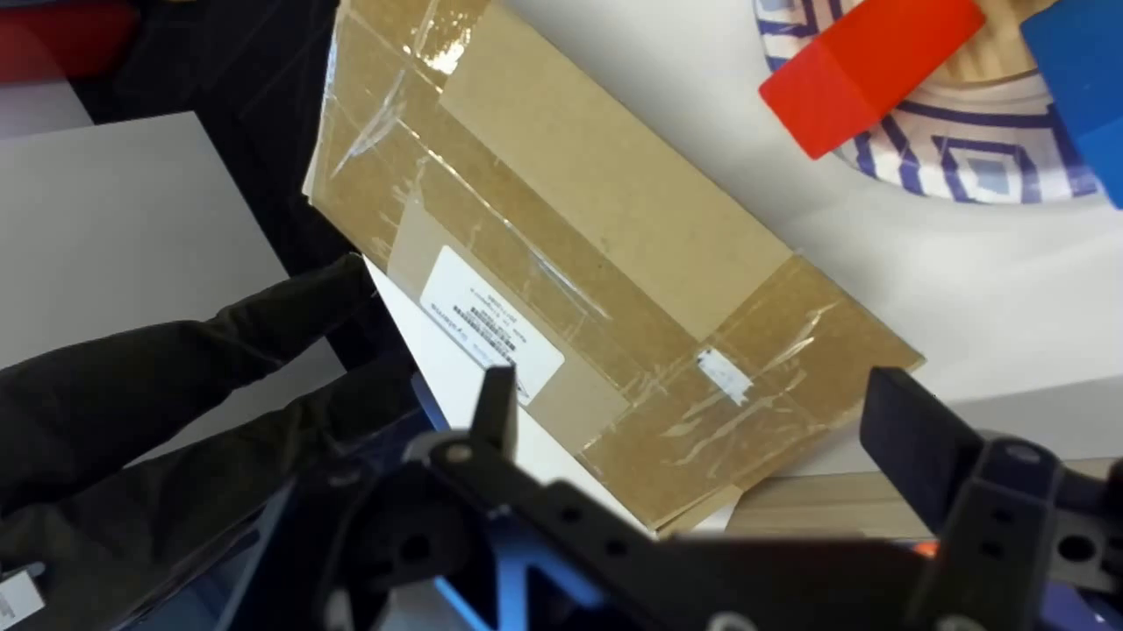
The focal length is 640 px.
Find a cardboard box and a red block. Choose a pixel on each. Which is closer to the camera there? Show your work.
Cardboard box: at (594, 270), depth ≈ 25.1 cm
Red block: at (852, 75), depth ≈ 17.6 cm
Compare the depths: 17.6 < 25.1
Closer: red block
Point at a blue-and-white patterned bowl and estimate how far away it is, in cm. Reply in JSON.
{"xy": [969, 145], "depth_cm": 20.4}
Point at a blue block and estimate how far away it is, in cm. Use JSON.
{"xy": [1070, 33], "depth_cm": 17.0}
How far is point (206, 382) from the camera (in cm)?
106.4
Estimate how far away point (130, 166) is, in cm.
141.7
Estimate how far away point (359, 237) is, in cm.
32.8
